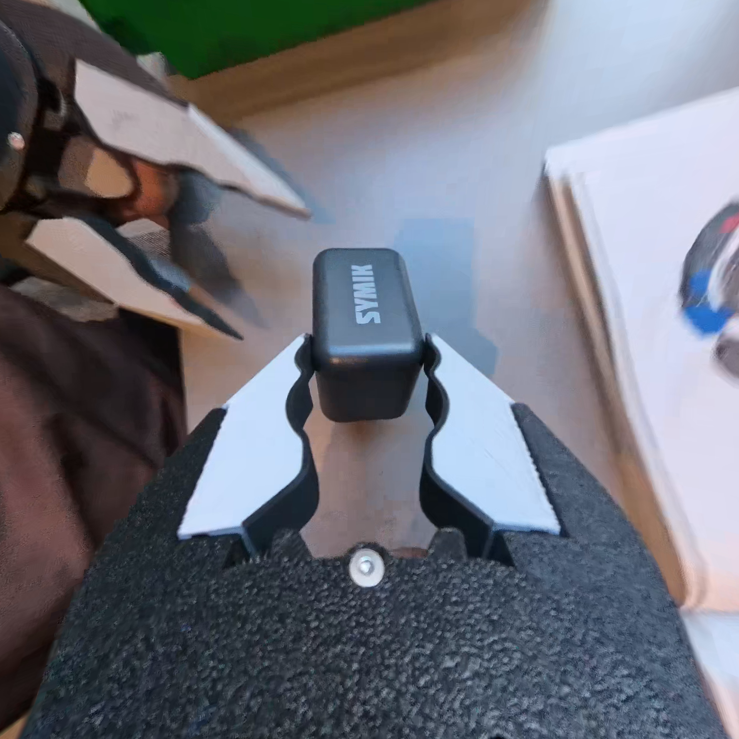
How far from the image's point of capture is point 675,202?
0.532 feet

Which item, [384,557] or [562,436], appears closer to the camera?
[384,557]

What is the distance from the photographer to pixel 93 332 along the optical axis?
0.30m

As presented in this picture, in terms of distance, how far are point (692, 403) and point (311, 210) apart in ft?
0.81

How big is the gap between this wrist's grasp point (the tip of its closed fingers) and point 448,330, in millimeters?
70

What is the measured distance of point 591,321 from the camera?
0.17m

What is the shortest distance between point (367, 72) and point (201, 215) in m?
0.15

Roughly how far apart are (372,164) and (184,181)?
14.8 cm

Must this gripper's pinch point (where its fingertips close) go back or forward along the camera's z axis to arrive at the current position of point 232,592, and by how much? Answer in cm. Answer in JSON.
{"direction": "back", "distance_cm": 10.4}

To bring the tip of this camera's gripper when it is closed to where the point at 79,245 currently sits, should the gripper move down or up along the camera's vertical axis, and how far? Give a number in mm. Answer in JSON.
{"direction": "up", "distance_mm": 45}

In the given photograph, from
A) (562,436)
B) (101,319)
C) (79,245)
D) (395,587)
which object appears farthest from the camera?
(101,319)

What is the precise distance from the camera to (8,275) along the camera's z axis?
314 millimetres

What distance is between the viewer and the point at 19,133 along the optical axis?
0.416ft

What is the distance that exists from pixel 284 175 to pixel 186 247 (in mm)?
94

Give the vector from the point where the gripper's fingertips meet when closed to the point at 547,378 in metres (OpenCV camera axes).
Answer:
(0.108, 0.020, 0.034)

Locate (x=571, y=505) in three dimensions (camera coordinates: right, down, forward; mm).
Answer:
(43, 29, 66)

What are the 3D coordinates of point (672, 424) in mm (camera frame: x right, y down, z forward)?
(148, 27, 152)

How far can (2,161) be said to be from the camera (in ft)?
0.42

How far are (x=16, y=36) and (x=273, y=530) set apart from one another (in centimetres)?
20.2

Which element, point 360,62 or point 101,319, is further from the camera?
point 101,319

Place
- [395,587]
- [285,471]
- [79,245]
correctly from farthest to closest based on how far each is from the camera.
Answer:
1. [79,245]
2. [285,471]
3. [395,587]

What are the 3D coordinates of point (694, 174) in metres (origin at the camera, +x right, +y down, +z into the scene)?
(0.170, -0.102, 0.163)

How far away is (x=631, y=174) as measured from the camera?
0.540 feet

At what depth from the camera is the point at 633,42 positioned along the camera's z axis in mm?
177

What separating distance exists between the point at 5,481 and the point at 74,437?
0.04m

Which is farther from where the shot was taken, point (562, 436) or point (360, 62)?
point (360, 62)

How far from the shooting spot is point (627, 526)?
0.205ft
